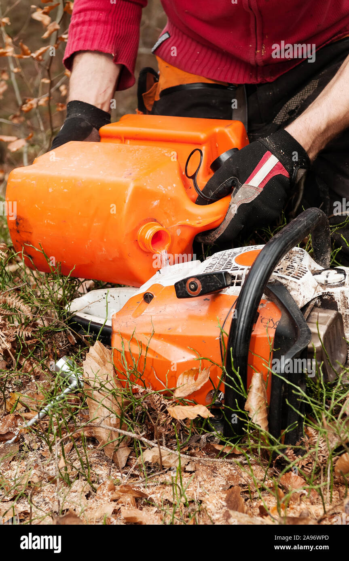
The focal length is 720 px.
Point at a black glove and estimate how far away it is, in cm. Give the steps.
Location: (254, 184)
Endpoints: (204, 242), (294, 139)
Apparent span = √((294 − 204)² + (242 − 139)²) = 137 px
Actual span ≈ 18.2 cm
Depth = focal length × actual span ÷ apparent span = 720 × 18.2 ÷ 137 = 95.6 cm
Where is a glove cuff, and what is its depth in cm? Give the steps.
Location: (287, 151)
Endpoints: (270, 135), (308, 169)
Apparent span = √((308 − 270)² + (169 − 135)²) = 51 px
Actual span ≈ 6.9 cm
Depth = focal length × actual span ÷ apparent span = 720 × 6.9 ÷ 51 = 97.4 cm
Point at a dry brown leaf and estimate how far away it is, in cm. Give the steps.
Location: (104, 400)
Endpoints: (95, 342), (121, 467)
Apparent span = √((121 − 95)² + (467 − 342)²) = 128 px
Actual span ≈ 15.1 cm
Depth = focal length × actual span ÷ apparent span = 720 × 15.1 ÷ 128 = 84.9 cm
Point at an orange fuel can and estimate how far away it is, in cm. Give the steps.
Location: (119, 197)
Endpoints: (13, 243), (247, 142)
Apparent span = √((247 − 13)² + (243 − 142)²) = 255 px
Actual span ≈ 32.9 cm
Depth = focal length × actual span ÷ apparent span = 720 × 32.9 ÷ 255 = 92.9 cm
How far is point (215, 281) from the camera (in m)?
0.792
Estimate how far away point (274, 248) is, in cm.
76.1
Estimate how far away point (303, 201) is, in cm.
116.0
